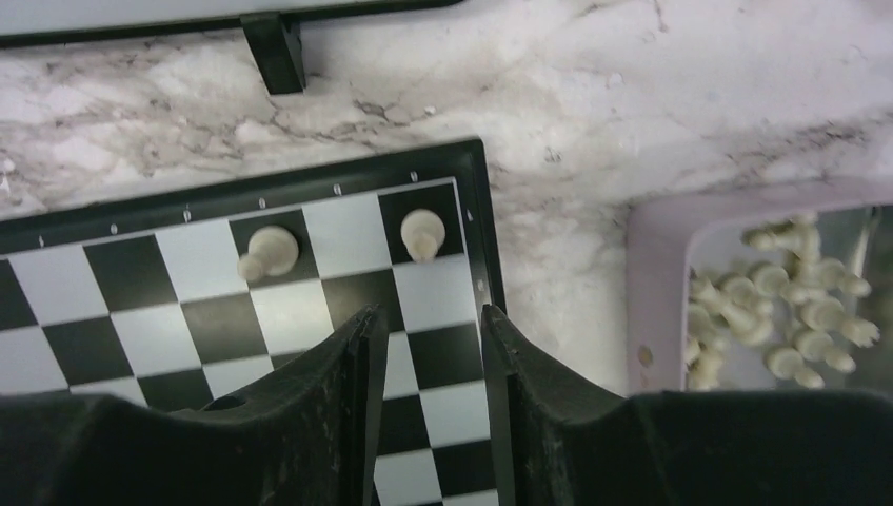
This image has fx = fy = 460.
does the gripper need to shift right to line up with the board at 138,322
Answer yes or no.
No.
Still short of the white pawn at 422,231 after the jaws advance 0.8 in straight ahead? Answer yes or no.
Yes.
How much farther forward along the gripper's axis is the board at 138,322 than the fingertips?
2.5 cm.
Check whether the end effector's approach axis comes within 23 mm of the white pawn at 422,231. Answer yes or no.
Yes.
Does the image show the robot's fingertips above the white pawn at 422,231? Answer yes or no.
No.
